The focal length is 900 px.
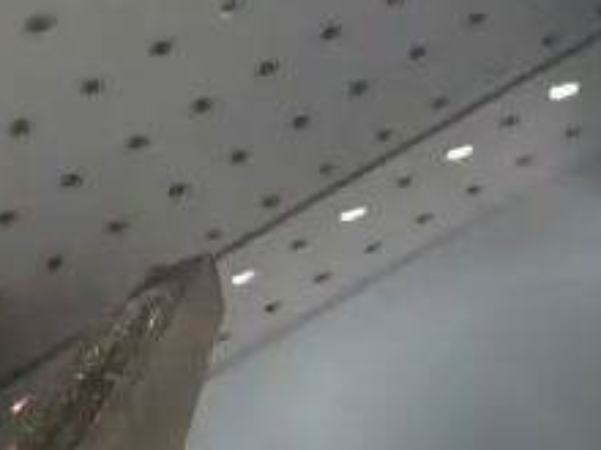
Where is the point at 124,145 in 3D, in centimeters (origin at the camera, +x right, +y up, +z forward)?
(-5.0, 2.2, 28.5)

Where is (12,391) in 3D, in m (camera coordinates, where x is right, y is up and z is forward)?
(-0.100, -0.060, 0.338)

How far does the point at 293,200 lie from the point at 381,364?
74 millimetres

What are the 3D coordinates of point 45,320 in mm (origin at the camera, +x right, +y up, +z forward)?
(-83, -33, 319)

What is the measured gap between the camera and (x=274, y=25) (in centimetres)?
27.6

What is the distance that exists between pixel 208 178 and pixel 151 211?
0.021 m

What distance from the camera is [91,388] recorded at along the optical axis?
0.335ft

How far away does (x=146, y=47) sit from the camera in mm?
267

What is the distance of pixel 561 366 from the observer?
31.5 cm

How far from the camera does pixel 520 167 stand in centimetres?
35.6

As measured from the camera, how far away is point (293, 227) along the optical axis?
1.080 feet

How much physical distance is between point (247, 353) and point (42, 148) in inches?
4.94

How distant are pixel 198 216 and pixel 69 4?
0.083 meters

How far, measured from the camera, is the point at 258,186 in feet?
1.024

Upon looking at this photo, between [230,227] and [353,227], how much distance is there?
4.8 cm

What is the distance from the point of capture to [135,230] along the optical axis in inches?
12.08

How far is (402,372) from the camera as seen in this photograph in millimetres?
340
